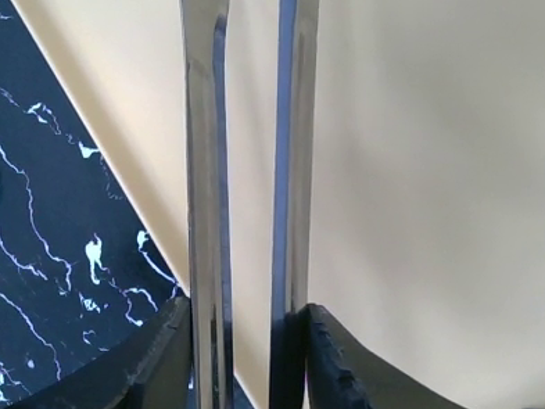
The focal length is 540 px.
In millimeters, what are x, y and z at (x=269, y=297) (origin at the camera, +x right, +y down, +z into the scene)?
(-1, 36, 210)

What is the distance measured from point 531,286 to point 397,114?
0.229 feet

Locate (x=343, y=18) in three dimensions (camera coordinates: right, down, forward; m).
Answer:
(0.023, -0.061, 0.185)

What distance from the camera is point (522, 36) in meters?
0.164

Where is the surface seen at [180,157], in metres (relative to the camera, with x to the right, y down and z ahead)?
(-0.037, -0.019, 0.218)

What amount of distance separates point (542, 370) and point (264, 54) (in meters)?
0.142

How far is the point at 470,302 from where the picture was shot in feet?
0.587

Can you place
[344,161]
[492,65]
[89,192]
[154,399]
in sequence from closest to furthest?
[154,399]
[492,65]
[344,161]
[89,192]

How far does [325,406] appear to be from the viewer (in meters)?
0.107

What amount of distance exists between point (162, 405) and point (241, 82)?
0.134 meters

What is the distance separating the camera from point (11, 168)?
0.865ft

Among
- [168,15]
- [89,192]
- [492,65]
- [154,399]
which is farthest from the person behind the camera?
[89,192]

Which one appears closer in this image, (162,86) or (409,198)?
(409,198)

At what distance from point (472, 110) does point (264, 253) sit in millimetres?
89

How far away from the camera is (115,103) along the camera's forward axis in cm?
22.6

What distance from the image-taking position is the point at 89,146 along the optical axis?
24.2cm

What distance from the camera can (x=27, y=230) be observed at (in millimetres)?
265

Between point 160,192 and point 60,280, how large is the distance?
0.267 ft

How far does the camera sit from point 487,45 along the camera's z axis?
0.551 feet

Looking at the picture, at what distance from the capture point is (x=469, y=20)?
0.169 metres

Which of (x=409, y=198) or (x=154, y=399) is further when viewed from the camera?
(x=409, y=198)

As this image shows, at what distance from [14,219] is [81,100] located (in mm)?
84

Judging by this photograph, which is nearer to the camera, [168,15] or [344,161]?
[344,161]
